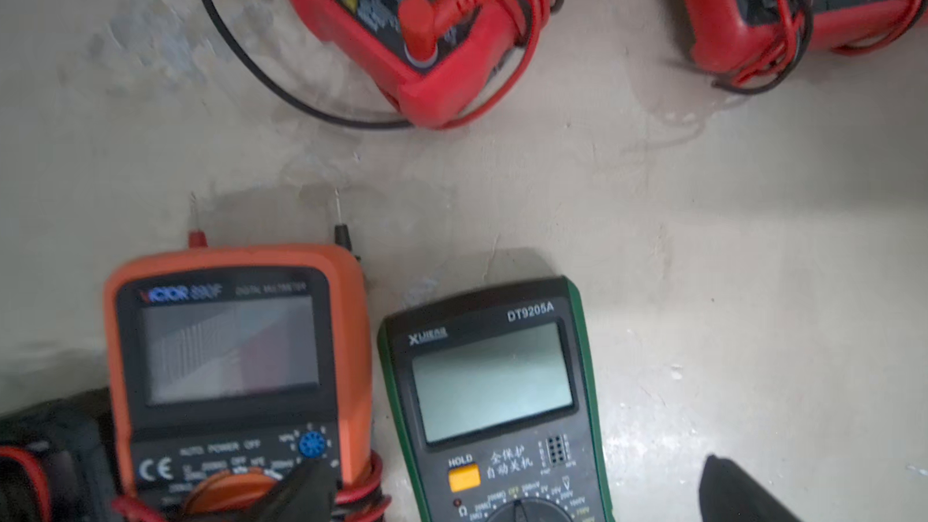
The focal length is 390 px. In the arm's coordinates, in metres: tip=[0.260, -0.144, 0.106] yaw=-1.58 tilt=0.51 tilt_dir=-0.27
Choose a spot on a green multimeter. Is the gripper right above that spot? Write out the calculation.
Green multimeter: pixel (492, 379)
Going straight down, the gripper lands at: (496, 395)
Gap right in the picture ≈ -0.001 m
Gap up in the picture ≈ 0.006 m
Picture right, in the arm's axes = (cos(yaw), sin(yaw)) = (cos(-1.58), sin(-1.58)) = (-0.009, -1.000)
Picture up, in the arm's axes = (-sin(yaw), cos(yaw)) = (1.000, -0.009)
Move = gap right × picture right + gap up × picture up = -0.001 × (-0.009, -1.000) + 0.006 × (1.000, -0.009) = (0.006, 0.001) m
New position = tip + move = (0.260, -0.144) + (0.006, 0.001) = (0.266, -0.143) m
Length of the move = √(0.006² + 0.001²) = 0.006 m
Lined up (within 0.02 m)? 0.006 < 0.02, so yes
